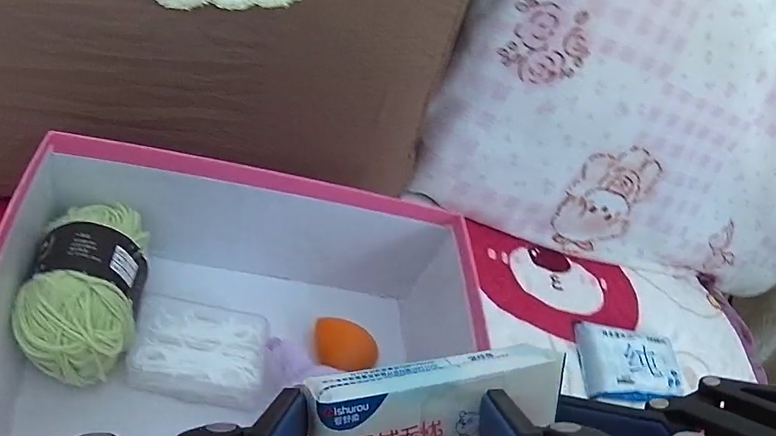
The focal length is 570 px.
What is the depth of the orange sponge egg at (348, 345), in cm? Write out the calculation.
True size ~ 4.6 cm
Endpoints: (313, 341), (379, 349)
Apparent size = sqrt((379 - 313)**2 + (349 - 341)**2) = 66 px
Depth = focal length * true size / apparent size = 570 * 4.6 / 66 = 39.7 cm
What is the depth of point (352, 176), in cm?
45.2
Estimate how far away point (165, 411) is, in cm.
33.6
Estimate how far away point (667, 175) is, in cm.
53.9
